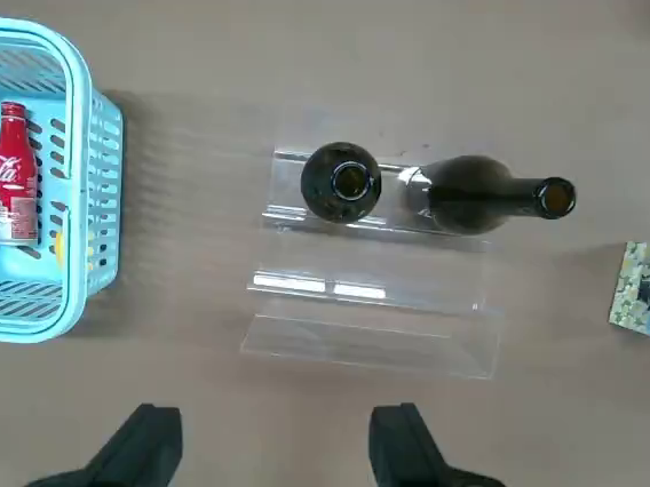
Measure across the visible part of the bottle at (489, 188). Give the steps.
Real span ≈ 7.1 cm
Opposite edges: (485, 156), (495, 228)
Span in the image = sqrt((495 - 485)^2 + (228 - 156)^2) = 73 px
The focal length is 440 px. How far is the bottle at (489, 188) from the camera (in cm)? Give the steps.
Depth = focal length * real span / span in the image = 440 * 7.1 / 73 = 42.8 cm
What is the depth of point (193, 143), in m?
0.608
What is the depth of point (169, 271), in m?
0.634
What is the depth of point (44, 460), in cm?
67.7
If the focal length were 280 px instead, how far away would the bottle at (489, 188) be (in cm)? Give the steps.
Depth = focal length * real span / span in the image = 280 * 7.1 / 73 = 27.2 cm
